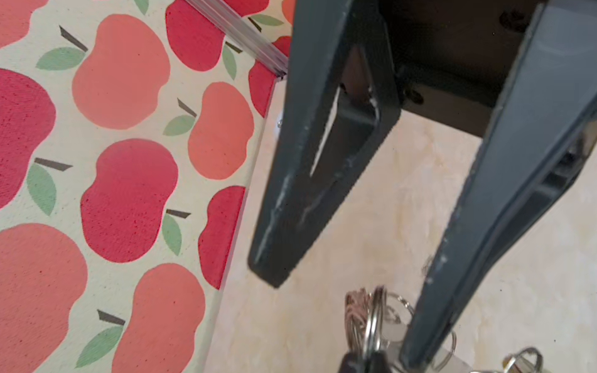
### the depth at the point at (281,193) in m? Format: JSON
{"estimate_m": 0.103}

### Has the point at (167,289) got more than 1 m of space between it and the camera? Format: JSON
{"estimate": false}

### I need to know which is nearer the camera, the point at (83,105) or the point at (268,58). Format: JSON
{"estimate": "point at (83,105)"}

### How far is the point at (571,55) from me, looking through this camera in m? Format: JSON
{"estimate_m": 0.078}

